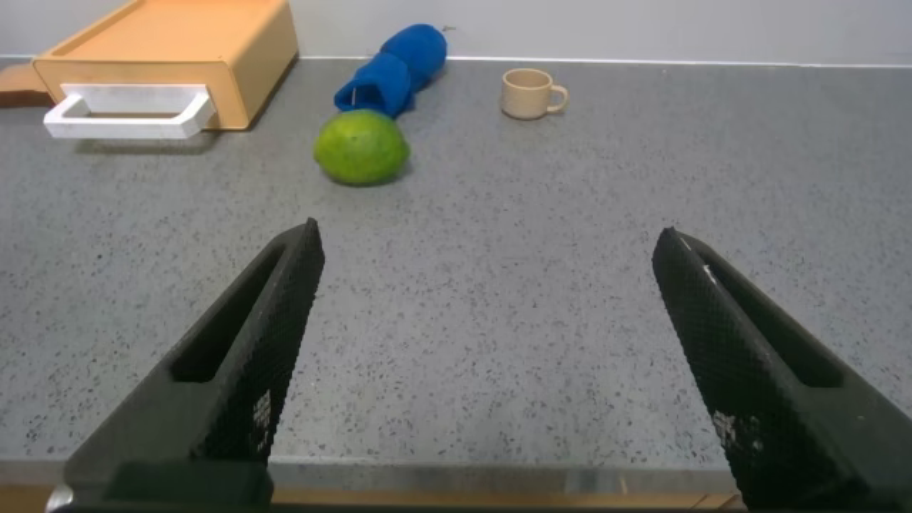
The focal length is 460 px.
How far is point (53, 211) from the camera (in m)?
0.404
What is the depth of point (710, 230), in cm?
38.8
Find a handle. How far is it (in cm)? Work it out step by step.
Pixel: (93, 99)
Edges: (49, 111), (214, 111)
Size in the image = 214 - 49 = 165 px
Real size ≈ 15.3 cm
Depth = focal length × real size / size in the image = 460 × 15.3 / 165 = 42.7 cm
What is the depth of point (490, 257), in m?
0.364
